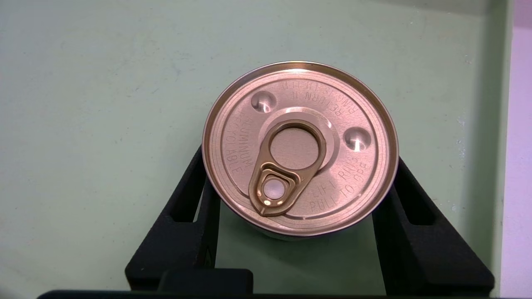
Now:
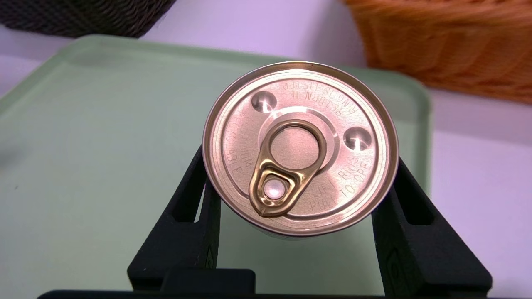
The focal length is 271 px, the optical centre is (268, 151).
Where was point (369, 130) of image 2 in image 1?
moved
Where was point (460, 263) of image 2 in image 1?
on the gripper
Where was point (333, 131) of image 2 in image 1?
moved
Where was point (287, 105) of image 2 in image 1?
moved
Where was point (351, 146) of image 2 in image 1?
moved
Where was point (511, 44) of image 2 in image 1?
out of view
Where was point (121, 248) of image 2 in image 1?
[108, 163]
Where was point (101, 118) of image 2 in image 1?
[75, 14]
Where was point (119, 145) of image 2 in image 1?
[100, 46]
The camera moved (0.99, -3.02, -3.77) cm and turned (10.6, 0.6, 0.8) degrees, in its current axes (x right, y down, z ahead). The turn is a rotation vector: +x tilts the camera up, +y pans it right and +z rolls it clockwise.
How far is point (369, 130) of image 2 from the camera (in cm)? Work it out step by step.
Match in image 1: it moved, so can't triangulate
Depth by eye ≈ 9.6 cm
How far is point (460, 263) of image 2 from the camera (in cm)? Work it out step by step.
Match in image 1: it moves with the camera, so can't triangulate
Depth by eye ≈ 7.0 cm
